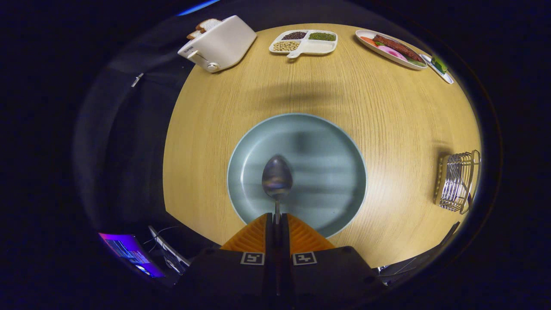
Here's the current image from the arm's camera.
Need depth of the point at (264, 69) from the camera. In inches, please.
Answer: 10 in
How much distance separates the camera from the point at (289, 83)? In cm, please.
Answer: 23 cm
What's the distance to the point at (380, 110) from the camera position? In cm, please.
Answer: 17 cm
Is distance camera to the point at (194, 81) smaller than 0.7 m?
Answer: yep
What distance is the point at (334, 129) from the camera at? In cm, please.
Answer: 17 cm
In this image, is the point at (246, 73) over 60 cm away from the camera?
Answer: nope
